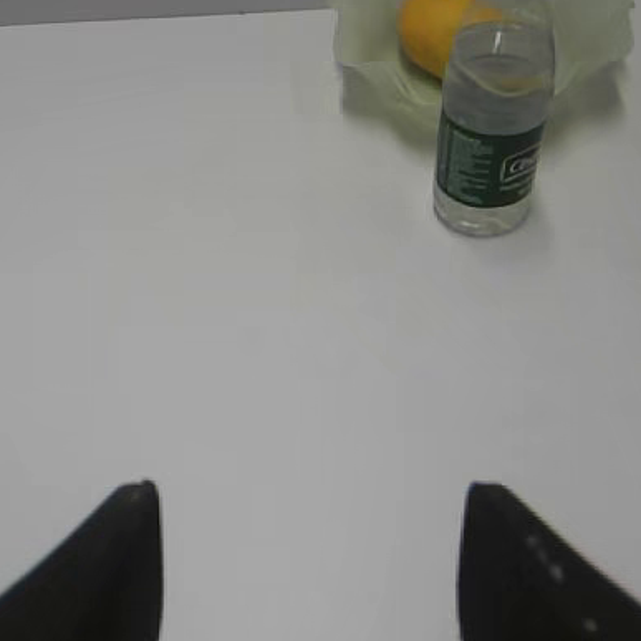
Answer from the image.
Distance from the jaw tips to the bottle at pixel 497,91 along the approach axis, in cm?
34.3 centimetres
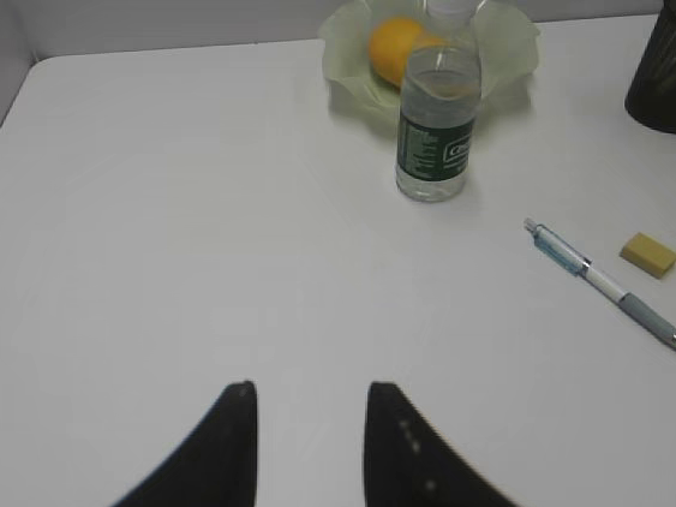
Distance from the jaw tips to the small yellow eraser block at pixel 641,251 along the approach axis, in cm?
31.4 centimetres
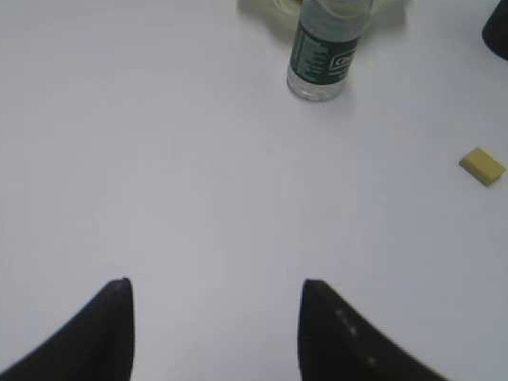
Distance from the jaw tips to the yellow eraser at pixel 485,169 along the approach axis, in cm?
29.7 centimetres
